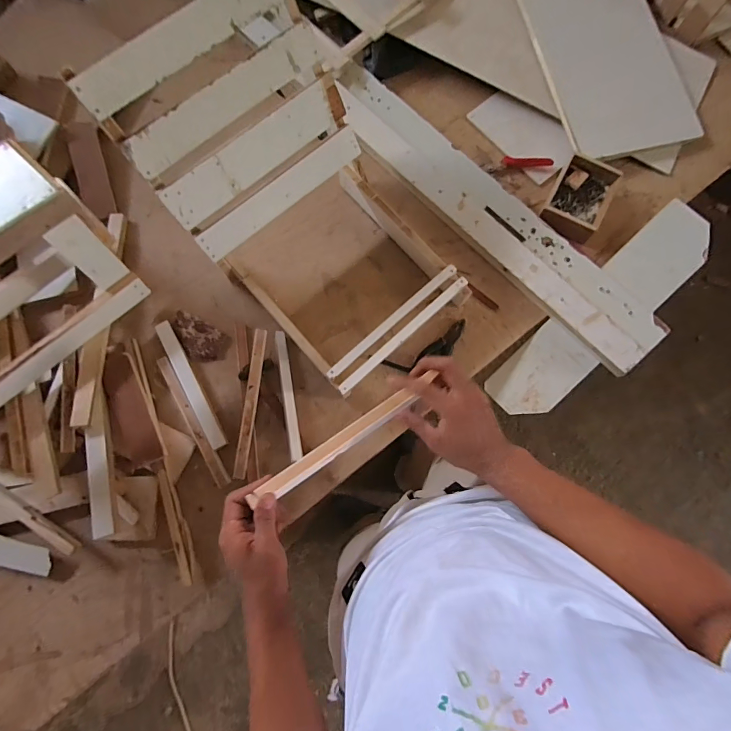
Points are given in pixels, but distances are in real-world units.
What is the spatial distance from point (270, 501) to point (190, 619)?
1184mm

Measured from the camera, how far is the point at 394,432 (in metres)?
0.694

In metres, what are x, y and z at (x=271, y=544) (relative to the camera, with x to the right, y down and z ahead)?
(-0.105, 0.199, 0.434)

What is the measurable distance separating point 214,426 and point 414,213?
55.4 cm

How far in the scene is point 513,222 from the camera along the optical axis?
0.747m

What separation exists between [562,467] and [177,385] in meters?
1.291

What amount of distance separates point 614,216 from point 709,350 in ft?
3.716

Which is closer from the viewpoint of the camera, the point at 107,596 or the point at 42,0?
the point at 107,596

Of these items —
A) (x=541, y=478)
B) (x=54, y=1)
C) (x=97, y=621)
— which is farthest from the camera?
(x=54, y=1)

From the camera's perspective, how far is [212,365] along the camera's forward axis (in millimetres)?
704

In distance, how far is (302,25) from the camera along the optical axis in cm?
56.9

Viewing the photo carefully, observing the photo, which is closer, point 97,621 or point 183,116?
point 183,116

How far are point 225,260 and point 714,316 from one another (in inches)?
75.15

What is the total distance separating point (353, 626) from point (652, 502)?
1.346 m

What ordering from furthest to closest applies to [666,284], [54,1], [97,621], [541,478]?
[54,1] → [666,284] → [97,621] → [541,478]

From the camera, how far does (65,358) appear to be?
67.0 centimetres

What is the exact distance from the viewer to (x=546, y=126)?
0.803 metres

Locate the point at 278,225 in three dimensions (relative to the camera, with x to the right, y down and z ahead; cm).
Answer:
(-17.0, -27.1, 75.5)

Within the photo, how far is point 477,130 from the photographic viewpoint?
2.714 feet

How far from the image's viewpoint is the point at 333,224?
0.768 m

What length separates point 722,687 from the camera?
0.199m

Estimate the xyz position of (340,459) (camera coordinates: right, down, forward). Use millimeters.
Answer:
(-43, 160, 663)

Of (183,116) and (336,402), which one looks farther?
(336,402)
